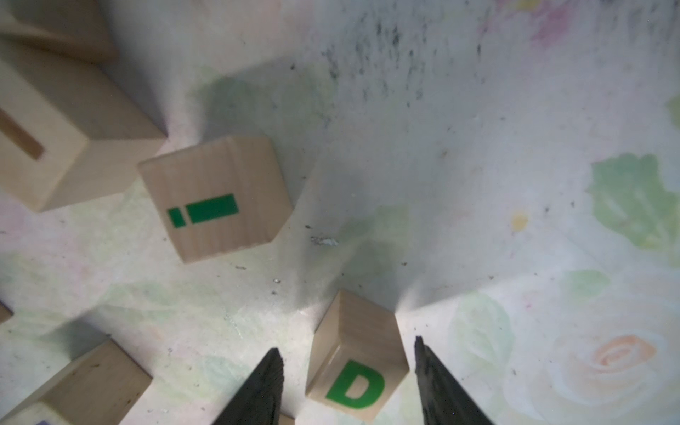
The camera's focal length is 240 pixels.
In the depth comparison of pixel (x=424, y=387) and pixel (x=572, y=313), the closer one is pixel (x=424, y=387).
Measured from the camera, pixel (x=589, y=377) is 0.126 meters away.
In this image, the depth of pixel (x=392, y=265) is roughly 0.106 meters.
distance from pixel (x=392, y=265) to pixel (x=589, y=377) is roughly 0.125 meters
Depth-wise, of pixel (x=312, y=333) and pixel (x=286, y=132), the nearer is pixel (x=286, y=132).
